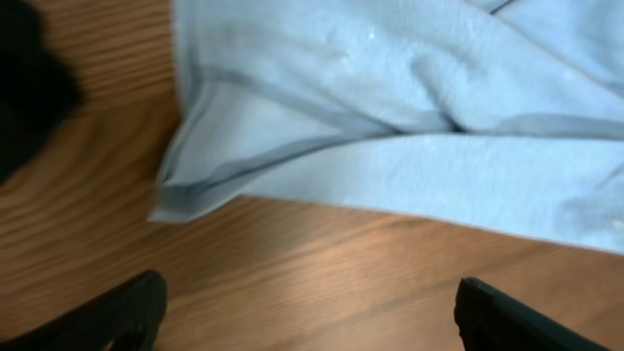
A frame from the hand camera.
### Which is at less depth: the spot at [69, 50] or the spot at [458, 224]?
spot at [69, 50]

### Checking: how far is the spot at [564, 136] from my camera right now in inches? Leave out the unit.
9.3

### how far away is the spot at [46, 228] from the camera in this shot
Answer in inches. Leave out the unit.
7.4

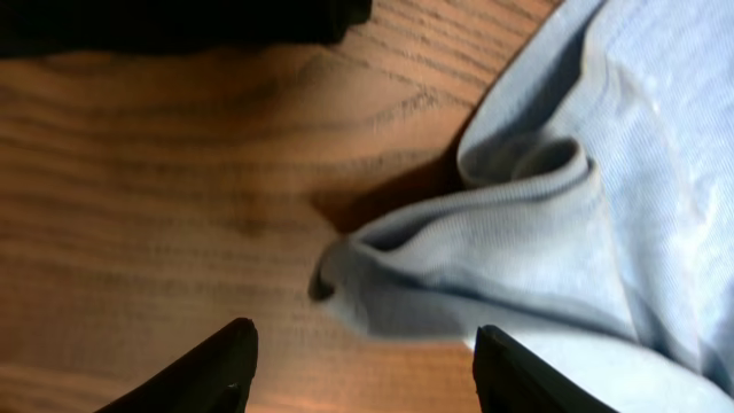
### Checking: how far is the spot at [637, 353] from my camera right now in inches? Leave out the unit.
5.6

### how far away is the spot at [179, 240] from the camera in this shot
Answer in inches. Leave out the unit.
4.5

